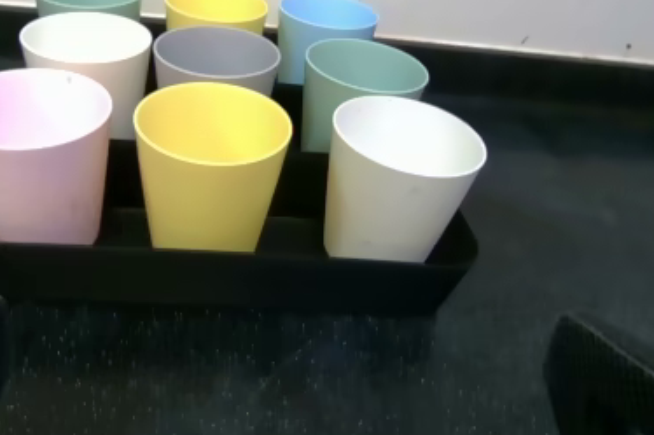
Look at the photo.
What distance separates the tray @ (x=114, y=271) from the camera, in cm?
approximately 27 centimetres
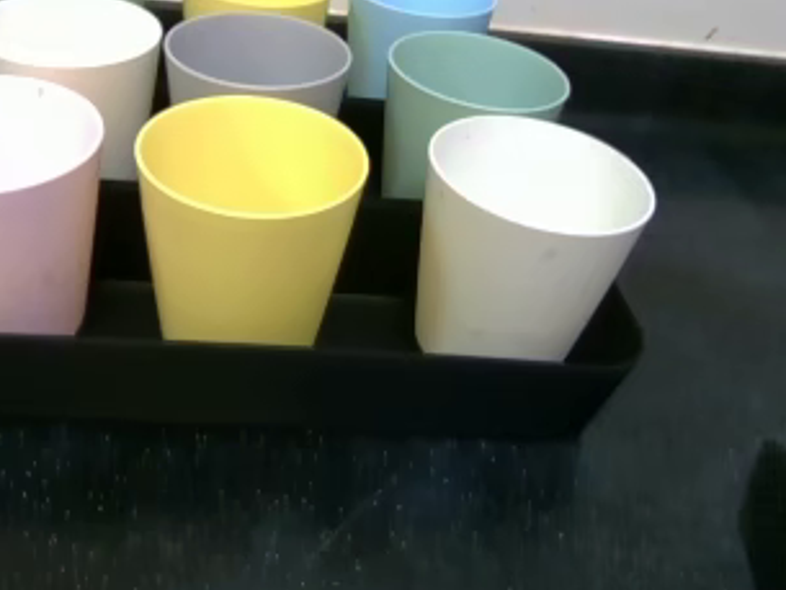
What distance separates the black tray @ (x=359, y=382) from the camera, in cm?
approximately 28 centimetres
